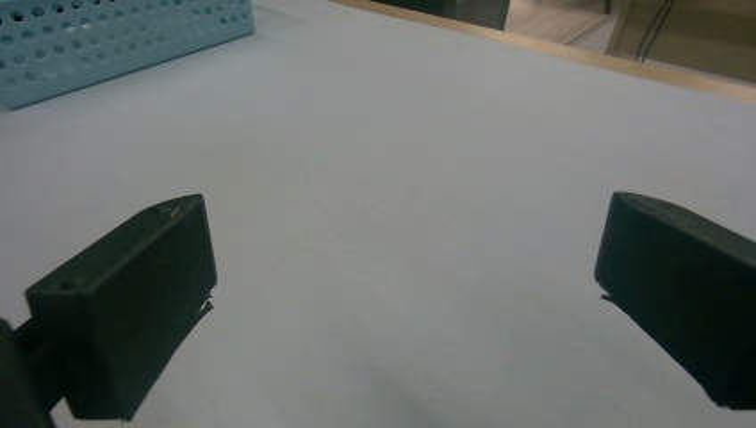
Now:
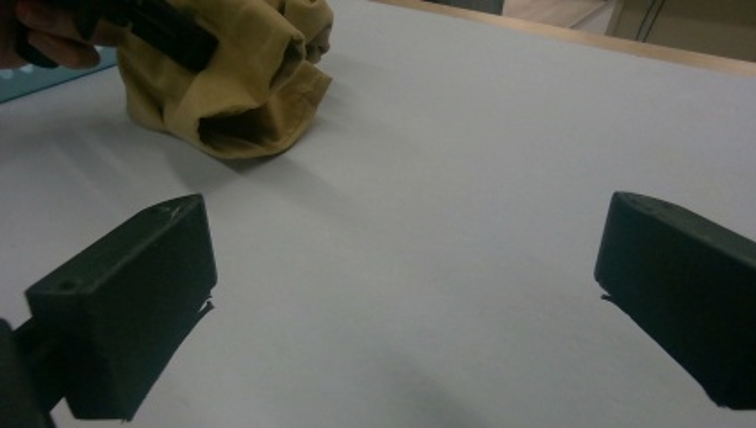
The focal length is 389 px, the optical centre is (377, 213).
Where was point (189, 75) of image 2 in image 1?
moved
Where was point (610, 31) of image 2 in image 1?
[611, 46]
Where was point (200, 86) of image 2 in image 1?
moved
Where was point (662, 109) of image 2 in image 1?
[662, 132]
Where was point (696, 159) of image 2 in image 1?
[694, 182]
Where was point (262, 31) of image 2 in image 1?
moved
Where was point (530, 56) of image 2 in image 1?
[536, 74]
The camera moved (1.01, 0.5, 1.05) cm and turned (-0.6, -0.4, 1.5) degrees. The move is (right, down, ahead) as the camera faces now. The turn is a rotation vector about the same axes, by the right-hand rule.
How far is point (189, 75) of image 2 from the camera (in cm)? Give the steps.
Same point in image 1: it moved, so can't triangulate
Depth by eye ≈ 24.3 cm
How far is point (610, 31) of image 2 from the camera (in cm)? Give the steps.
Same point in image 1: (611, 46)
Lens distortion: small
Corrected for the turn = (611, 46) rotated by (0.6, 0.4, -1.5) degrees = (611, 34)
Disparity in y = 34 − 31 = 3 px, too small to triangulate
Depth by eye ≈ 133.1 cm
